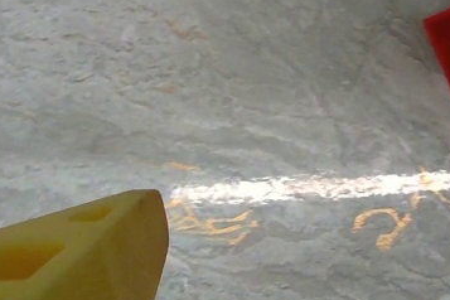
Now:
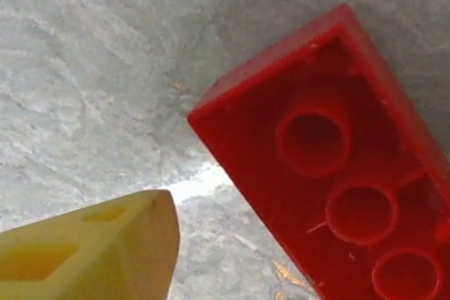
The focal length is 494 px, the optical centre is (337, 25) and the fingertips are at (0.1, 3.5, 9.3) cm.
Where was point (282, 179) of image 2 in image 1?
out of view
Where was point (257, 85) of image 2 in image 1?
out of view
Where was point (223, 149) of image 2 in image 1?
[443, 47]
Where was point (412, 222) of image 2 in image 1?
out of view
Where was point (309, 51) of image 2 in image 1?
out of view
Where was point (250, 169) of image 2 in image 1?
out of view
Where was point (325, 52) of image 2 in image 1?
out of view
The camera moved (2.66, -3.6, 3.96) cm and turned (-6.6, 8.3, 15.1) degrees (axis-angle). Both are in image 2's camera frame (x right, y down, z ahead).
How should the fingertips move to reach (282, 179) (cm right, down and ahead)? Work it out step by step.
In image 1: out of view, so can't triangulate
Depth ≈ 8.7 cm
Right of the camera = (x - centre x) × depth / focal length = (282 - 337) × 8.7 / 494 = -1.0 cm
Down from the camera = (y - centre y) × depth / focal length = (179 - 25) × 8.7 / 494 = 2.7 cm
From the fingertips = (right, down, depth) - fingertips = (-1.0, 2.7, 8.7) - (0.1, 3.5, 9.3) = (-1.1, -0.8, -0.6) cm
Would closing now pinch that exact spot? maybe
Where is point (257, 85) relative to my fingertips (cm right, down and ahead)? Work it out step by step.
In image 1: out of view, so can't triangulate
Depth ≈ 8.6 cm
Right of the camera = (x - centre x) × depth / focal length = (257 - 337) × 8.6 / 494 = -1.4 cm
Down from the camera = (y - centre y) × depth / focal length = (85 - 25) × 8.6 / 494 = 1.0 cm
From the fingertips = (right, down, depth) - fingertips = (-1.4, 1.0, 8.6) - (0.1, 3.5, 9.3) = (-1.5, -2.5, -0.7) cm
Would closing now pinch that exact spot? no
